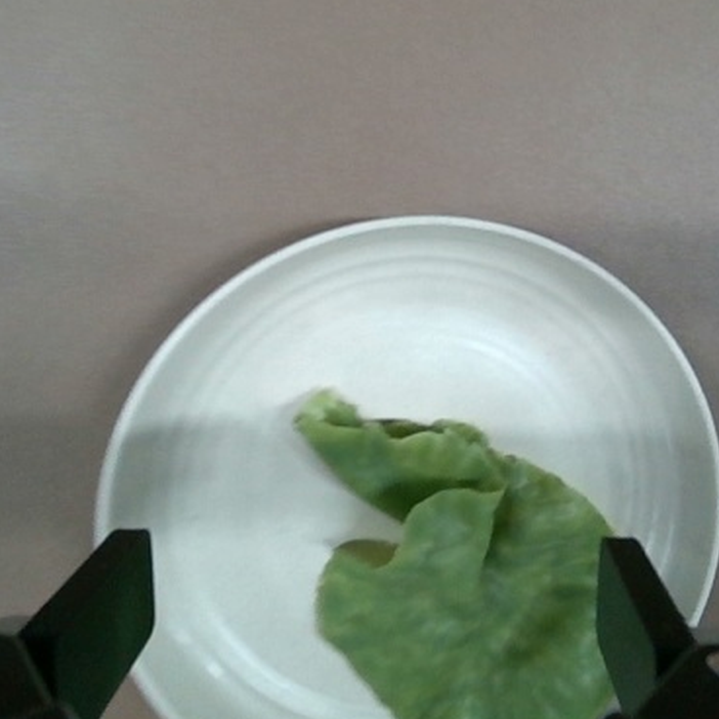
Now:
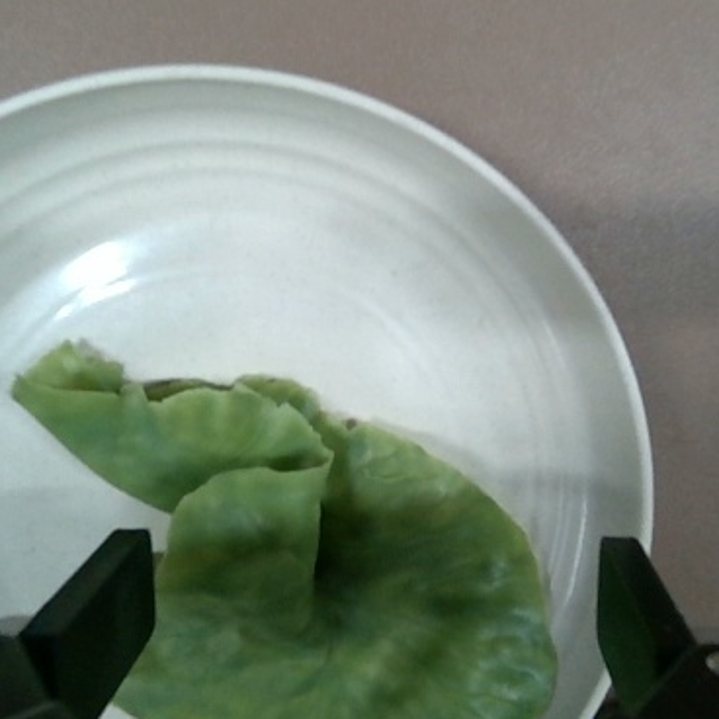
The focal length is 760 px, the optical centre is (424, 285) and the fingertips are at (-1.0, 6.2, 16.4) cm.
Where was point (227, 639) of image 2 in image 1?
[415, 604]
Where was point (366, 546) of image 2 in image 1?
[517, 544]
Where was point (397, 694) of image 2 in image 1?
[527, 651]
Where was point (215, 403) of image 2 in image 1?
[434, 443]
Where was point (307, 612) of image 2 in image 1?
[475, 589]
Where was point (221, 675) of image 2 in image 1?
[408, 629]
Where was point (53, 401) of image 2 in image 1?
[324, 433]
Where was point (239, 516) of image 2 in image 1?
[447, 522]
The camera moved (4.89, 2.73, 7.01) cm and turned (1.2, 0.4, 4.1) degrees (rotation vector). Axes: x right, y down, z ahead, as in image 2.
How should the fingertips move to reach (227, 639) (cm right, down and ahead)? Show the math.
Match in image 1: (415, 604)
Lens distortion: small
Without the rotation = (415, 604) rotated by (-1.2, -0.4, -4.1) degrees = (433, 623)
Parallax in x = 433 − 227 = 206 px
Pixels from centre = 433 − 424 = 9 px
Depth = (focal length × move right − pixels from centre × move ahead) ÷ parallax = (760 × 4.89 − 9 × 7.01) ÷ 206 = (3716.4 − 63.09) ÷ 206 = 3653.31 ÷ 206 = 17.7 cm
Right of the camera = (x − centre x) × depth ÷ focal length = (227 − 424) × 17.7 ÷ 760 = -4.6 cm
Down from the camera = (y − centre y) × depth ÷ focal length = (639 − 285) × 17.7 ÷ 760 = 8.2 cm
Offset = (right, down, depth) − fingertips = (-4.6, 8.2, 17.7) − (-1.0, 6.2, 16.4) = (-3.6, 2.0, 1.3) cm
Between the fingers? no
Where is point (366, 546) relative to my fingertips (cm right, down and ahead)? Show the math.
Match in image 1: (517, 544)
Lens distortion: small
Without the rotation = (517, 544) rotated by (-1.2, -0.4, -4.1) degrees = (531, 554)
Parallax in x = 531 − 366 = 165 px
Pixels from centre = 531 − 424 = 107 px
Depth = (focal length × move right − pixels from centre × move ahead) ÷ parallax = (760 × 4.89 − 107 × 7.01) ÷ 165 = (3716.4 − 750.07) ÷ 165 = 2966.33 ÷ 165 = 18.0 cm
Right of the camera = (x − centre x) × depth ÷ focal length = (366 − 424) × 18.0 ÷ 760 = -1.4 cm
Down from the camera = (y − centre y) × depth ÷ focal length = (546 − 285) × 18.0 ÷ 760 = 6.2 cm
Offset = (right, down, depth) − fingertips = (-1.4, 6.2, 18.0) − (-1.0, 6.2, 16.4) = (-0.4, 0.0, 1.6) cm
Between the fingers? no
